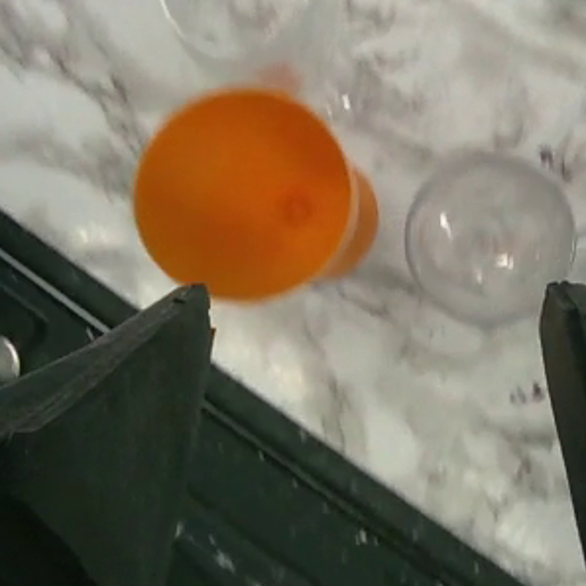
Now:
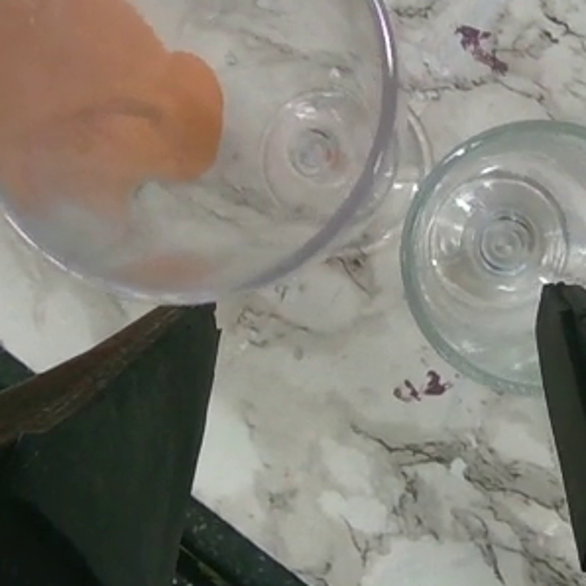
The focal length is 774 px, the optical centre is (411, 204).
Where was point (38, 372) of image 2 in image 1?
[266, 397]
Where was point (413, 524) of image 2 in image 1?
[528, 489]
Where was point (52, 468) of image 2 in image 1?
on the gripper
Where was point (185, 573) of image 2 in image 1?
[374, 534]
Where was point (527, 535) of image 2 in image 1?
out of view
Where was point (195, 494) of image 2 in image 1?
[377, 476]
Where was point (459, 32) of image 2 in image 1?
[538, 152]
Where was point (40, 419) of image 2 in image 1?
on the gripper
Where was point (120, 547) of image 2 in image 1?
on the gripper
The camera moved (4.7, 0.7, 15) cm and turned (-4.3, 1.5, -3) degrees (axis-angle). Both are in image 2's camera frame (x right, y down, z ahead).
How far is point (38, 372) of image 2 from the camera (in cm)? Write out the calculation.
Same point in image 1: (266, 397)
Lens distortion: small
Corrected for the turn = (266, 397) rotated by (4.3, -1.5, 3) degrees = (239, 329)
Shift in x = 239 − 38 = 201 px
Pixels from centre = 239 − 411 = -172 px
Depth = (focal length × move right − pixels from centre × move ahead) ÷ shift = (774 × 4.7 − (-172) × 15) ÷ 201 = (3637.8 − (-2580)) ÷ 201 = 6217.8 ÷ 201 = 30.9 cm
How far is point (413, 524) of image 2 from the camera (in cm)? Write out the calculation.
Same point in image 1: (528, 489)
Lens distortion: small
Corrected for the turn = (528, 489) rotated by (4.3, -1.5, 3) degrees = (492, 429)
Shift in y = 429 − 524 = -95 px
Pixels from centre = 429 − 204 = 225 px
Depth = (focal length × move down − pixels from centre × move ahead) ÷ shift = (774 × 0.7 − 225 × 15) ÷ (-95) = (541.8 − 3375) ÷ (-95) = -2833.2 ÷ (-95) = 29.8 cm
